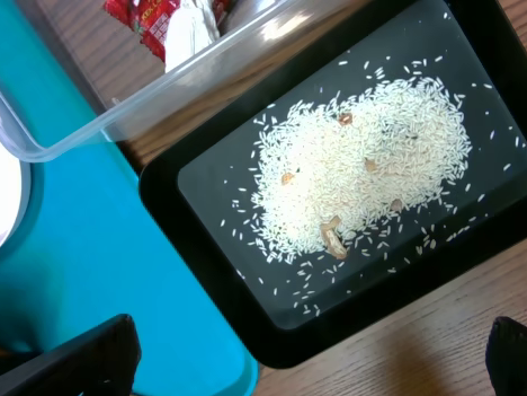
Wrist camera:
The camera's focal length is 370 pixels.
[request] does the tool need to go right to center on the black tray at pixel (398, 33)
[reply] Yes.
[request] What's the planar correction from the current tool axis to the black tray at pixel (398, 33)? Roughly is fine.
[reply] Right: 6 centimeters, up: 7 centimeters.
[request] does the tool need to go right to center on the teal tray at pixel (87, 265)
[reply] No.
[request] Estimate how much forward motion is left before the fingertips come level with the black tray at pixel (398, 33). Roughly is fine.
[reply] About 22 centimeters.
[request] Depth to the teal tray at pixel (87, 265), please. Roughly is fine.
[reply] About 32 centimeters.
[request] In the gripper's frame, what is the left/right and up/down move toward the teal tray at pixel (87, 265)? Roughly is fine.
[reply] Left: 20 centimeters, down: 12 centimeters.
